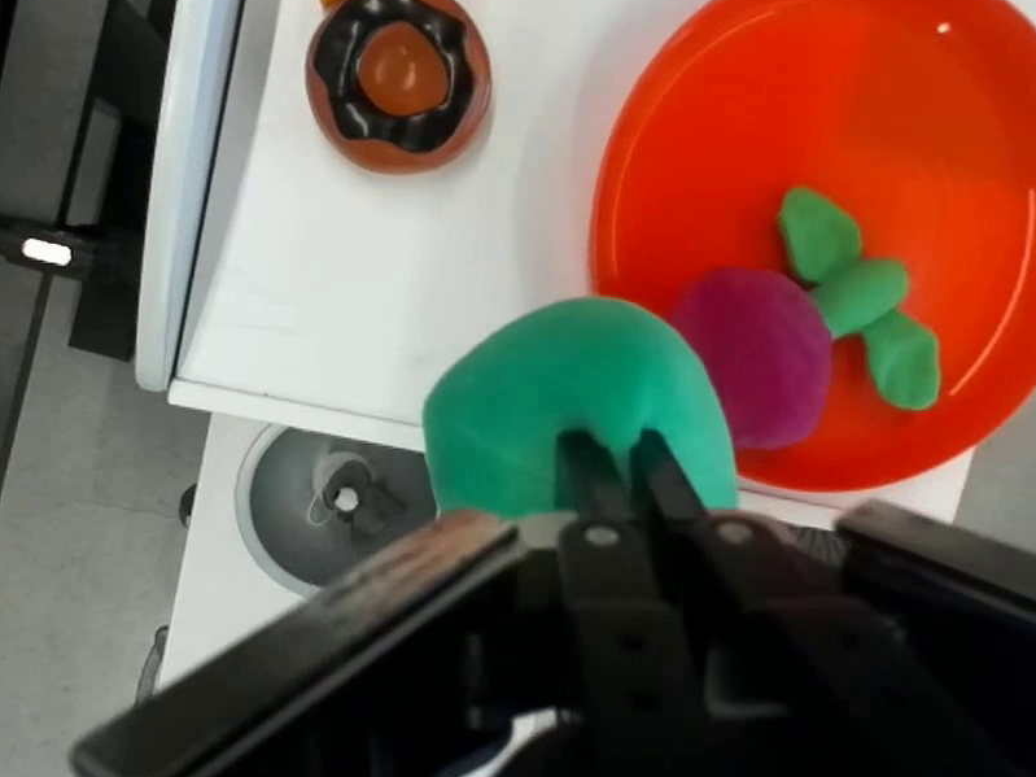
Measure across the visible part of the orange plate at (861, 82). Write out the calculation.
True span ≈ 18.1 cm
Edge pixels: (699, 11), (1014, 409)
Apparent span = √((1014 - 699)² + (409 - 11)²) = 508 px
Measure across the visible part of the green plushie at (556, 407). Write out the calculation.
True span ≈ 5.7 cm
Edge pixels: (422, 414), (718, 400)
Apparent span = √((718 - 422)² + (414 - 400)²) = 296 px
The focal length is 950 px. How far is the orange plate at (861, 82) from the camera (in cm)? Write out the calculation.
Distance = focal length × true span / apparent span = 950 × 18.1 / 508 = 33.8 cm
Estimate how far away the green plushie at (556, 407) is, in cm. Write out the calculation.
Distance = focal length × true span / apparent span = 950 × 5.7 / 296 = 18.3 cm
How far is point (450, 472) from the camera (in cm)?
18.3
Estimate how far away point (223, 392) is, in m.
0.33
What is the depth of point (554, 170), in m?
0.33
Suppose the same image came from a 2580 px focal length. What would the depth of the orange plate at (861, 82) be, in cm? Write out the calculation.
Distance = focal length × true span / apparent span = 2580 × 18.1 / 508 = 91.9 cm
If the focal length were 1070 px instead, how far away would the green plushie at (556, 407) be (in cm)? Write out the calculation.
Distance = focal length × true span / apparent span = 1070 × 5.7 / 296 = 20.6 cm
